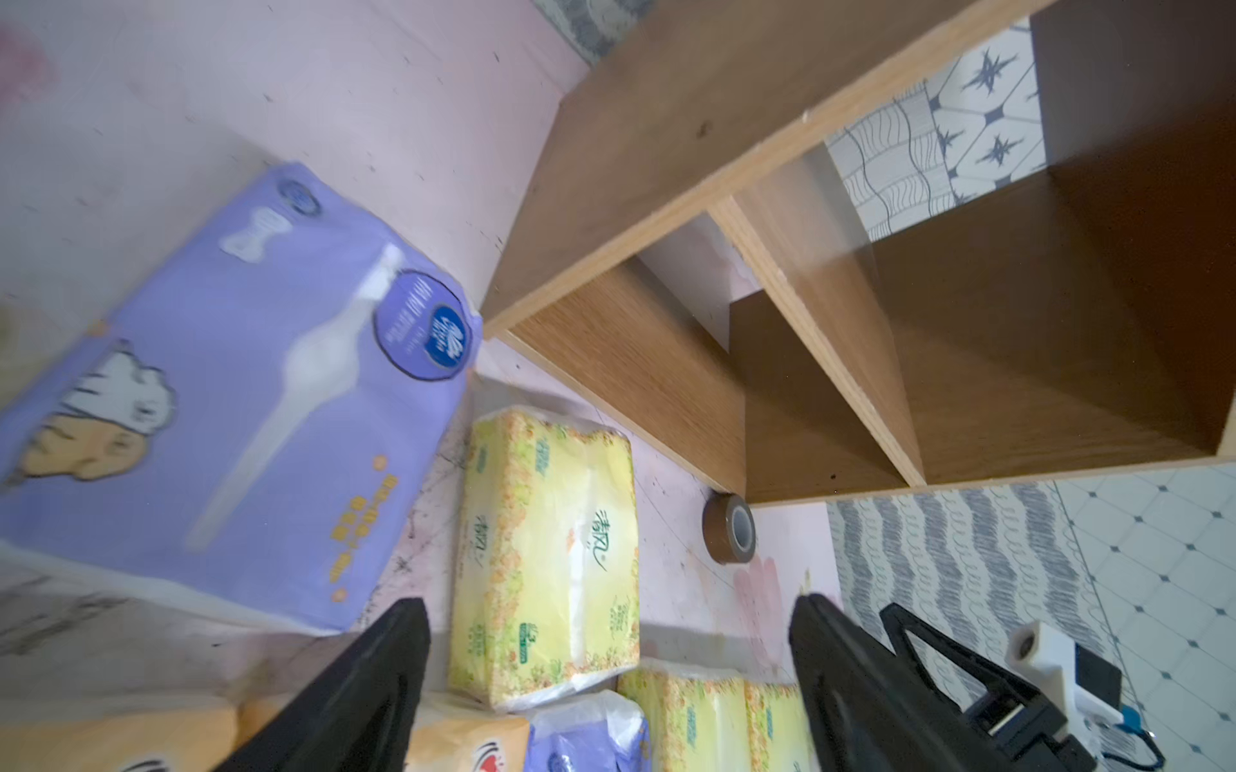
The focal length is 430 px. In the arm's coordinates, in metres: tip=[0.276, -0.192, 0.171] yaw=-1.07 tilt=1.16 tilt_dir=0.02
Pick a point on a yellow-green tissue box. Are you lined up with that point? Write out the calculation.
Yellow-green tissue box: at (547, 561)
Going straight down, the gripper lands at: (354, 618)
Offset right in the image ≈ 0.069 m
Offset up in the image ≈ 0.024 m
Image right, in the arm's axes = (cos(yaw), sin(yaw)) = (cos(-1.07), sin(-1.07)) = (0.480, -0.877)
Image up, in the arm's axes = (-sin(yaw), cos(yaw)) = (0.877, 0.480)
Move = offset right * image right + offset up * image up = 0.069 * (0.480, -0.877) + 0.024 * (0.877, 0.480) = (0.054, -0.049) m
New position = tip + move = (0.276, -0.192) + (0.054, -0.049) = (0.330, -0.241) m
Length of the move = sqrt(0.054^2 + (-0.049)^2) = 0.073 m
Lined up (within 0.02 m)? 0.073 >= 0.02, so no
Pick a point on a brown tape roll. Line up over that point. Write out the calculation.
Brown tape roll: at (727, 513)
Going straight down, the gripper lands at: (354, 618)
Offset right in the image ≈ 0.290 m
Offset up in the image ≈ 0.077 m
Image right, in the arm's axes = (cos(yaw), sin(yaw)) = (cos(-1.07), sin(-1.07)) = (0.480, -0.877)
Image up, in the arm's axes = (-sin(yaw), cos(yaw)) = (0.877, 0.480)
Move = offset right * image right + offset up * image up = 0.290 * (0.480, -0.877) + 0.077 * (0.877, 0.480) = (0.207, -0.217) m
New position = tip + move = (0.276, -0.192) + (0.207, -0.217) = (0.483, -0.409) m
Length of the move = sqrt(0.207^2 + (-0.217)^2) = 0.300 m
Lined up before the move (within 0.02 m)? 0.300 >= 0.02, so no
